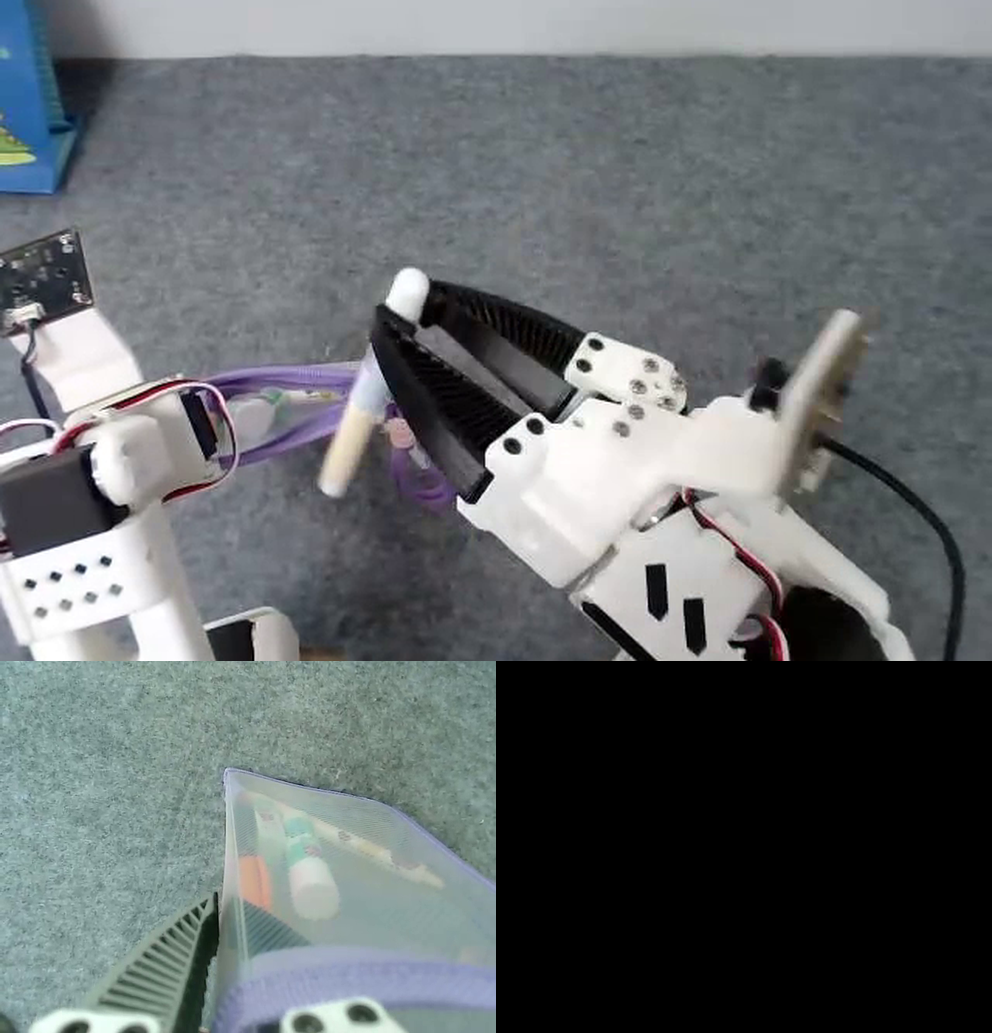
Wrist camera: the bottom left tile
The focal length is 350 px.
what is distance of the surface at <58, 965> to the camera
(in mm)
Roughly 233 millimeters.
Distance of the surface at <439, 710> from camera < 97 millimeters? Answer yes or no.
no
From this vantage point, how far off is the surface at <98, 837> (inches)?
8.9 inches.
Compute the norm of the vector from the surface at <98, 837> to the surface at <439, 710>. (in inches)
Straight line: 9.3 inches.
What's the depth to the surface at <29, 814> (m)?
I'd estimate 0.223 meters.
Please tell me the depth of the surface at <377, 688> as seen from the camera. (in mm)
About 227 millimeters from the camera.
